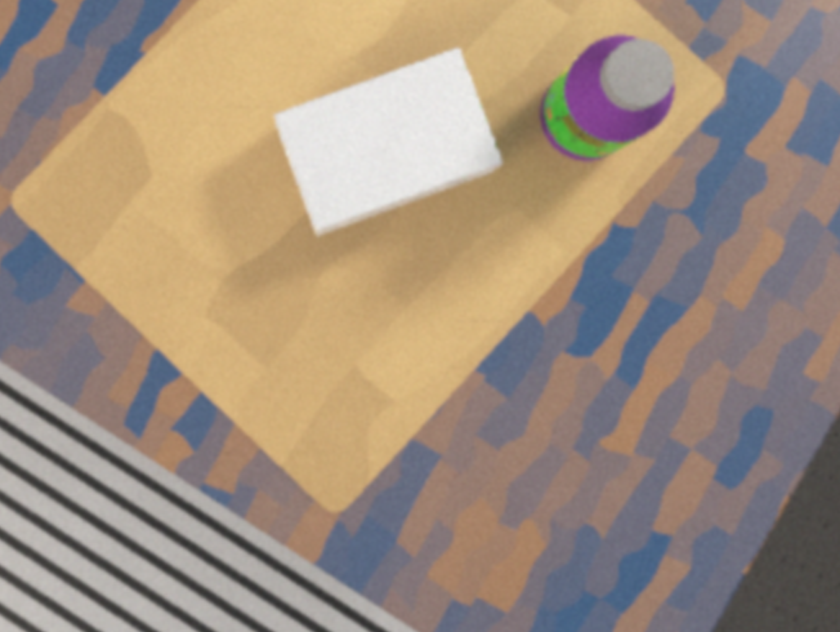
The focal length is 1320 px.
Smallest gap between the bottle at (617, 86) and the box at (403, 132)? approx. 3.3 centimeters
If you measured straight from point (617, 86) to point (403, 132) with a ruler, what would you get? approx. 11.7 centimeters
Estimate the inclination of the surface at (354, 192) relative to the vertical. approx. 90°
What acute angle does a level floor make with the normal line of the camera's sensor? approx. 85°
